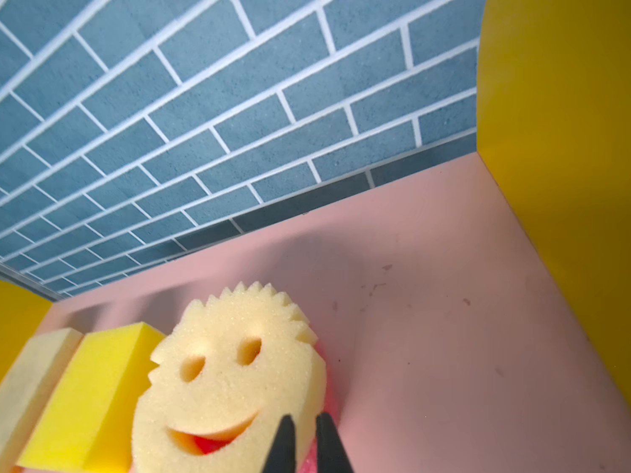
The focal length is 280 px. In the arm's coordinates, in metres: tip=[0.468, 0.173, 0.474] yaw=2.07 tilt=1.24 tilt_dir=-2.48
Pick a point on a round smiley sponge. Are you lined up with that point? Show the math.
Round smiley sponge: at (239, 371)
Going straight down, the gripper lands at: (349, 459)
Offset right in the image: about -0.028 m
Offset up in the image: about 0.024 m
Image right, in the arm's axes = (cos(yaw), sin(yaw)) = (cos(2.07), sin(2.07)) = (-0.479, 0.878)
Image up, in the arm's axes = (-sin(yaw), cos(yaw)) = (-0.878, -0.479)
Move = offset right * image right + offset up * image up = -0.028 * (-0.479, 0.878) + 0.024 * (-0.878, -0.479) = (-0.008, -0.036) m
Goal = tip + move = (0.468, 0.173) + (-0.008, -0.036) = (0.460, 0.137) m
Length of the move = sqrt((-0.008)^2 + (-0.036)^2) = 0.037 m
Lined up (within 0.02 m)? 0.037 >= 0.02, so no
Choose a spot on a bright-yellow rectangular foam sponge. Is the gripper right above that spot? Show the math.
Bright-yellow rectangular foam sponge: at (82, 435)
Going straight down, the gripper lands at: (349, 459)
Offset right in the image: about -0.158 m
Offset up in the image: about 0.020 m
Image right, in the arm's axes = (cos(yaw), sin(yaw)) = (cos(2.07), sin(2.07)) = (-0.479, 0.878)
Image up, in the arm's axes = (-sin(yaw), cos(yaw)) = (-0.878, -0.479)
Move = offset right * image right + offset up * image up = -0.158 * (-0.479, 0.878) + 0.020 * (-0.878, -0.479) = (0.058, -0.148) m
Goal = tip + move = (0.468, 0.173) + (0.058, -0.148) = (0.526, 0.025) m
Length of the move = sqrt(0.058^2 + (-0.148)^2) = 0.159 m
Lined up (within 0.02 m)? 0.159 >= 0.02, so no
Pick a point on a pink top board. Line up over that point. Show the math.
Pink top board: at (484, 408)
Going straight down, the gripper lands at: (349, 459)
Offset right in the image: about 0.061 m
Offset up in the image: about 0.012 m
Image right, in the arm's axes = (cos(yaw), sin(yaw)) = (cos(2.07), sin(2.07)) = (-0.479, 0.878)
Image up, in the arm's axes = (-sin(yaw), cos(yaw)) = (-0.878, -0.479)
Move = offset right * image right + offset up * image up = 0.061 * (-0.479, 0.878) + 0.012 * (-0.878, -0.479) = (-0.040, 0.048) m
Goal = tip + move = (0.468, 0.173) + (-0.040, 0.048) = (0.428, 0.221) m
Length of the move = sqrt((-0.040)^2 + 0.048^2) = 0.062 m
Lined up before moving (within 0.02 m)? 0.062 >= 0.02, so no
